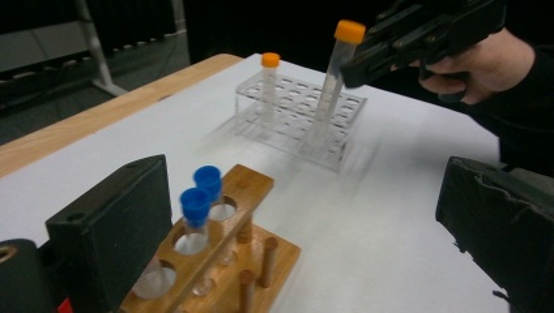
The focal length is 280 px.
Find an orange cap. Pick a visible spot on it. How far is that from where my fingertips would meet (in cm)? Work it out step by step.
Where the fingertips would meet: pixel (301, 175), depth ≈ 11.4 cm
Orange cap: pixel (349, 33), depth ≈ 21.2 cm
Forward = object depth - fingertip depth = 21.2 - 11.4 = 9.8 cm
Right of the fingertips ≈ 4.5 cm
Down from the fingertips ≈ -10.0 cm
Total distance = sqrt(forward^2 + right^2 + down^2) = sqrt(9.8^2 + 4.5^2 + (-10.0)^2) = 14.7 cm
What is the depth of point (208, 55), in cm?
154.3
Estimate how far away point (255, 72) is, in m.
0.582
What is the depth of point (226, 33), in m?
1.471
